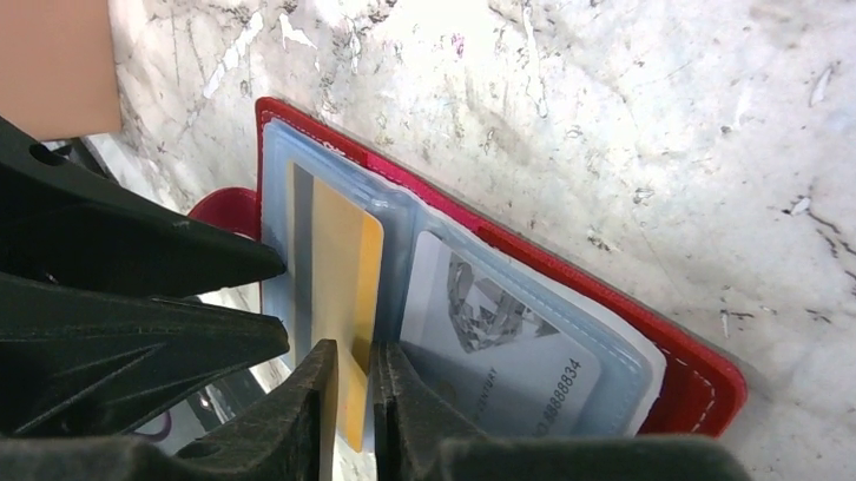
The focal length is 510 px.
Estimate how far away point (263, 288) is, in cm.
20.3
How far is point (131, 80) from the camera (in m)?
0.285
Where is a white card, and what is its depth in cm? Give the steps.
Position in the image: (492, 356)
Opposite edges: (408, 293), (576, 421)
Span in the image = √((576 - 408)² + (421 - 293)²) = 211 px
Real span ≈ 5.1 cm
Depth = focal length × real span / span in the image = 510 × 5.1 / 211 = 12.3 cm
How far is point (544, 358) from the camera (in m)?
0.104
